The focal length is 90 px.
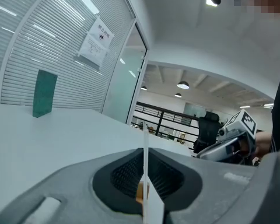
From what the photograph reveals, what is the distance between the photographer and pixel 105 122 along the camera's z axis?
2.297ft

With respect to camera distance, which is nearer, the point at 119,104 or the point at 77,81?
the point at 77,81

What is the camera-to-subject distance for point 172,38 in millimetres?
1899

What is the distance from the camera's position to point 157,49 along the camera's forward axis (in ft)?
6.69

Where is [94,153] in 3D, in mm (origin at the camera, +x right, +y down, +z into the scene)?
(-178, 165, 314)

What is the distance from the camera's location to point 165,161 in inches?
3.00

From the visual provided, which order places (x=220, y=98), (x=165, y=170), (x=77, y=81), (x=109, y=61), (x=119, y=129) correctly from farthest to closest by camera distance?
(x=220, y=98) → (x=109, y=61) → (x=77, y=81) → (x=119, y=129) → (x=165, y=170)

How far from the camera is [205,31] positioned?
1545 millimetres

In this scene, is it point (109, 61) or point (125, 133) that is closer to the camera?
point (125, 133)

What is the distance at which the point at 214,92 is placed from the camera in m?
3.92

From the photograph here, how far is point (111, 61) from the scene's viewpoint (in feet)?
3.41

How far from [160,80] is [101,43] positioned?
4.07 metres

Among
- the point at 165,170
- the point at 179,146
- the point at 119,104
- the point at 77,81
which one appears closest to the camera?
the point at 165,170

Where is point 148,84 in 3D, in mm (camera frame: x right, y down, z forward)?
(452, -1515, 4622)

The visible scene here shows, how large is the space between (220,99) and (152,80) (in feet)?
13.38

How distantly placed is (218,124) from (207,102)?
3496 mm

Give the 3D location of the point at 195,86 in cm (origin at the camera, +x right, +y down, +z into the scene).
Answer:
(303.3, -140.7, 417.7)

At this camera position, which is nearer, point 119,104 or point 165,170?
point 165,170

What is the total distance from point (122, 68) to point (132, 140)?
50.67 inches

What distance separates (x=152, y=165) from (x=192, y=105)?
16.220ft

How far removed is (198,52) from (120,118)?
253.9 centimetres

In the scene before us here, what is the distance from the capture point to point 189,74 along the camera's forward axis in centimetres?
386.9

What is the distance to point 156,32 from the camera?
194.1 centimetres
